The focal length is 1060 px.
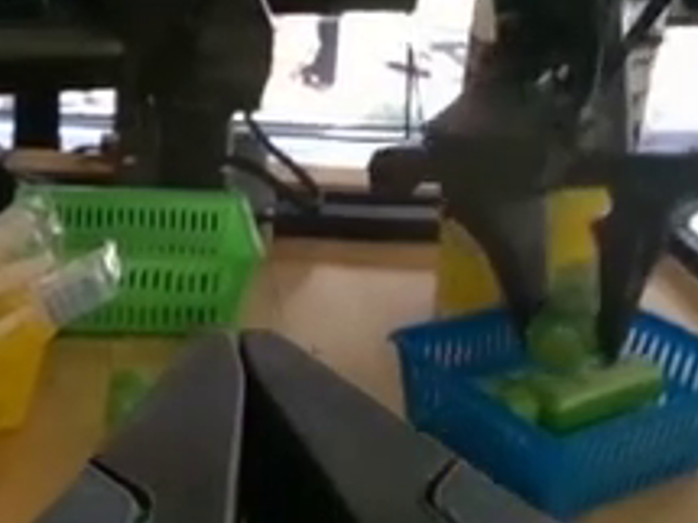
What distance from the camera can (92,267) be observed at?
0.493m

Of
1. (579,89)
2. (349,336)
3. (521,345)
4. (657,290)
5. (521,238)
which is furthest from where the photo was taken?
(657,290)

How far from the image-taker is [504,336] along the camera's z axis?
1.913ft

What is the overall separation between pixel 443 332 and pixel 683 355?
4.86 inches

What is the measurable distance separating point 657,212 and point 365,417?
1.316ft

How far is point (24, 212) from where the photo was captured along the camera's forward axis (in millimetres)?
564

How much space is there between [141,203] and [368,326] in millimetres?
167

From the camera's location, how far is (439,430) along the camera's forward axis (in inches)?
20.90

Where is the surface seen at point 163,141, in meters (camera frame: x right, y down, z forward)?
(-0.137, -0.088, 0.759)

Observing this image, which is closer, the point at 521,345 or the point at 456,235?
the point at 521,345

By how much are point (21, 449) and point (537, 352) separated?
0.829ft

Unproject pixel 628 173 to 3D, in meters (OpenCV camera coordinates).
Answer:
(0.113, -0.037, 0.465)

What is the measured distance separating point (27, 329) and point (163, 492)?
0.442m

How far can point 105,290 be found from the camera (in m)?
0.496

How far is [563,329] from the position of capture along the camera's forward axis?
20.78 inches

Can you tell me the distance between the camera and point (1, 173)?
751 millimetres

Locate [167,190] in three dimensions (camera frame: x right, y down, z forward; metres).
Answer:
(-0.132, -0.051, 0.750)

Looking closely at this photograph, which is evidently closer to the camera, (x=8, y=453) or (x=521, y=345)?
(x=8, y=453)

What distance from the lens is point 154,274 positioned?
0.611 meters

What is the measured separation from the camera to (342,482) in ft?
0.242

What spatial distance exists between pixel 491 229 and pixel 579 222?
77 mm

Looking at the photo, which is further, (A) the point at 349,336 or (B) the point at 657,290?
(B) the point at 657,290

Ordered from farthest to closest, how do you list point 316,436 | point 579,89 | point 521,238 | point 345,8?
point 345,8 → point 521,238 → point 579,89 → point 316,436
